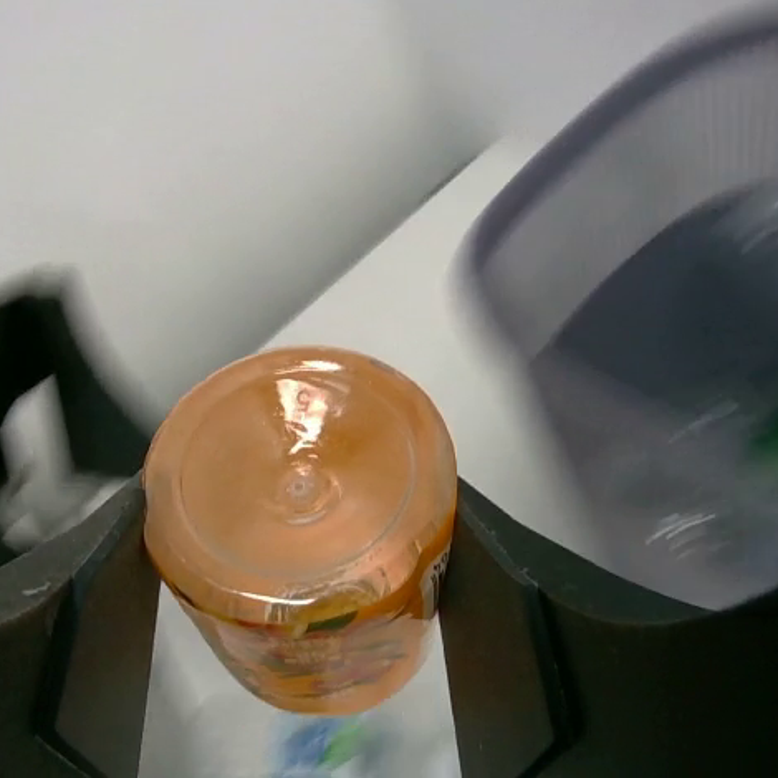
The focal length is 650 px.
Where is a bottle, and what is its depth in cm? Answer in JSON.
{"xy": [300, 472], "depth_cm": 12.2}
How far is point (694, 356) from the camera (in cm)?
46.3
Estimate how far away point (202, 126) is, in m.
0.765
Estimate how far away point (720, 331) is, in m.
0.453
